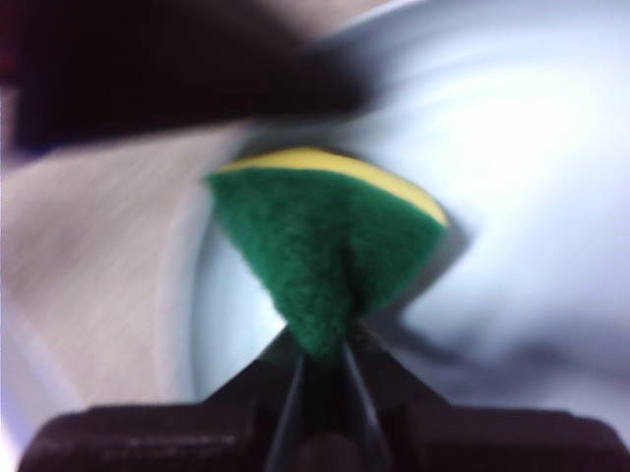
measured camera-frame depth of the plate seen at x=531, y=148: 16 cm
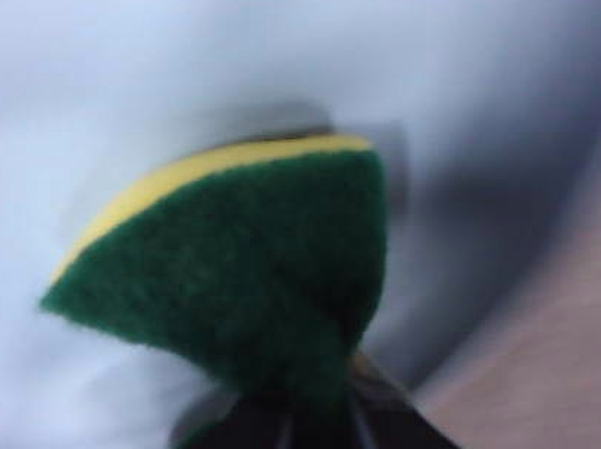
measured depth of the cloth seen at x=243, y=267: 15 cm
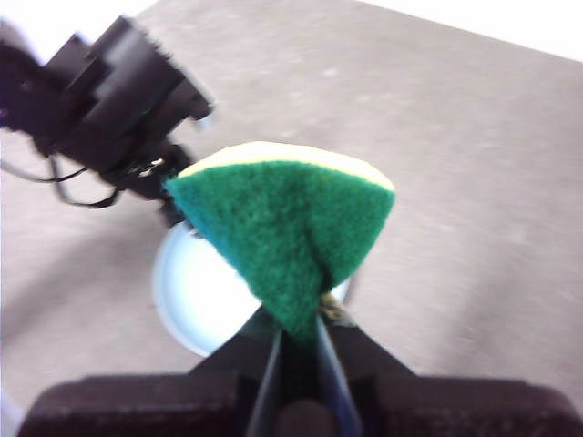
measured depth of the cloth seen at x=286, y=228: 9 cm
